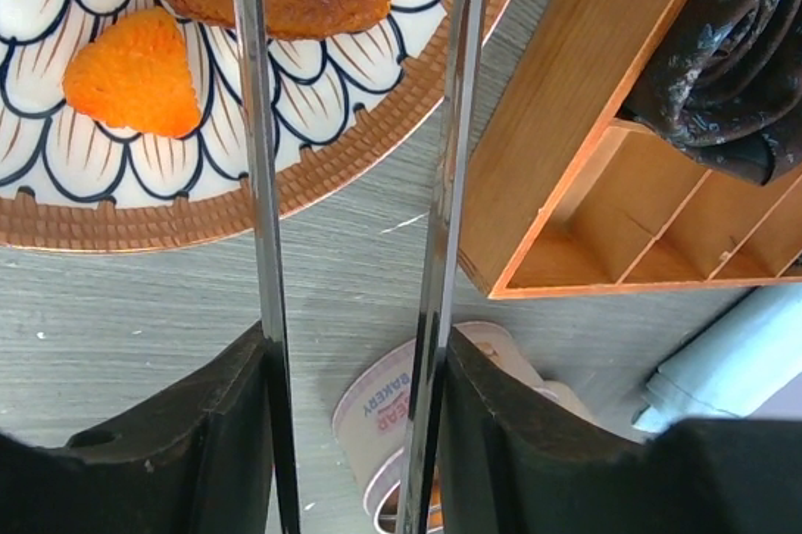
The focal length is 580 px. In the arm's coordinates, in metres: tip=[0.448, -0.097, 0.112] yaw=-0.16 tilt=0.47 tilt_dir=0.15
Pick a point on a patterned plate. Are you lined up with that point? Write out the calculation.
Patterned plate: pixel (112, 203)
Spot straight below the gripper: (283, 213)
Error right in the picture: about -0.048 m
Error up in the picture: about 0.011 m
Picture right, in the arm's axes = (cos(yaw), sin(yaw)) = (cos(-0.16), sin(-0.16)) = (0.987, -0.159)
Picture up, in the arm's axes = (-sin(yaw), cos(yaw)) = (0.159, 0.987)
Move = error right * picture right + error up * picture up = -0.048 * (0.987, -0.159) + 0.011 * (0.159, 0.987) = (-0.046, 0.018) m
Target = tip + move = (0.448, -0.097) + (-0.046, 0.018) = (0.402, -0.079) m
Distance to move = sqrt((-0.046)^2 + 0.018^2) = 0.049 m
Lined up (within 0.02 m)? 0.049 >= 0.02, so no
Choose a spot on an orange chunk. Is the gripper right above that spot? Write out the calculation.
Orange chunk: pixel (139, 74)
Spot straight below the gripper: (283, 213)
Error right in the picture: about -0.032 m
Error up in the picture: about 0.048 m
Picture right, in the arm's axes = (cos(yaw), sin(yaw)) = (cos(-0.16), sin(-0.16)) = (0.987, -0.159)
Picture up, in the arm's axes = (-sin(yaw), cos(yaw)) = (0.159, 0.987)
Move = error right * picture right + error up * picture up = -0.032 * (0.987, -0.159) + 0.048 * (0.159, 0.987) = (-0.024, 0.052) m
Target = tip + move = (0.448, -0.097) + (-0.024, 0.052) = (0.424, -0.045) m
Distance to move = sqrt((-0.024)^2 + 0.052^2) = 0.057 m
Lined up (within 0.02 m)? 0.057 >= 0.02, so no
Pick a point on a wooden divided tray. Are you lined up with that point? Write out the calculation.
Wooden divided tray: pixel (583, 130)
Spot straight below the gripper: (283, 213)
Error right in the picture: about 0.111 m
Error up in the picture: about 0.010 m
Picture right, in the arm's axes = (cos(yaw), sin(yaw)) = (cos(-0.16), sin(-0.16)) = (0.987, -0.159)
Picture up, in the arm's axes = (-sin(yaw), cos(yaw)) = (0.159, 0.987)
Move = error right * picture right + error up * picture up = 0.111 * (0.987, -0.159) + 0.010 * (0.159, 0.987) = (0.111, -0.008) m
Target = tip + move = (0.448, -0.097) + (0.111, -0.008) = (0.559, -0.105) m
Distance to move = sqrt(0.111^2 + (-0.008)^2) = 0.111 m
Lined up (within 0.02 m)? 0.111 >= 0.02, so no
